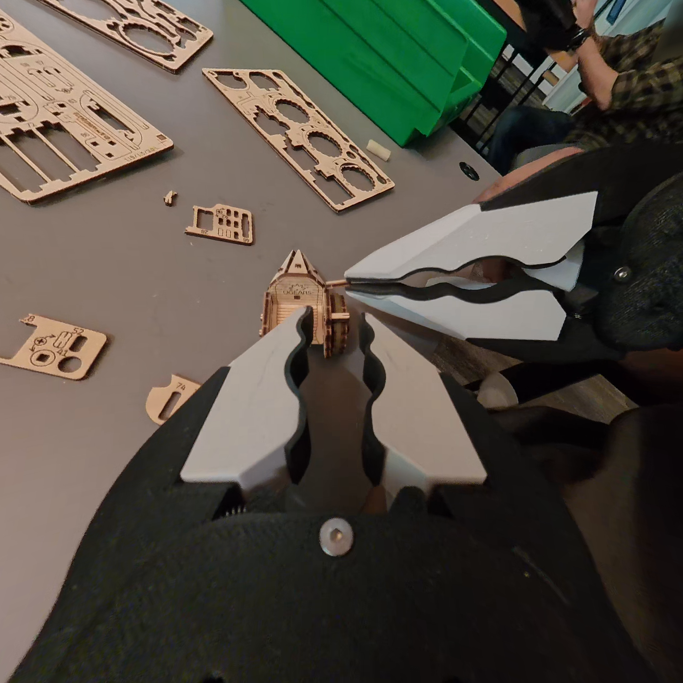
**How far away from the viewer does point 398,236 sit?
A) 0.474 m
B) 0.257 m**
B) 0.257 m

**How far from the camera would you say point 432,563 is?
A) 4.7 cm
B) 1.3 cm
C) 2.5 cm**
A) 4.7 cm

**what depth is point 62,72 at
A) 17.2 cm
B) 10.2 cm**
A) 17.2 cm

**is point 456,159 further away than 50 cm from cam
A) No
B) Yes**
A) No

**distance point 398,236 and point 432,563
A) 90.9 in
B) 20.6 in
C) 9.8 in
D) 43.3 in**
C) 9.8 in

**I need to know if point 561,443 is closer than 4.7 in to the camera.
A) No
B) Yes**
A) No

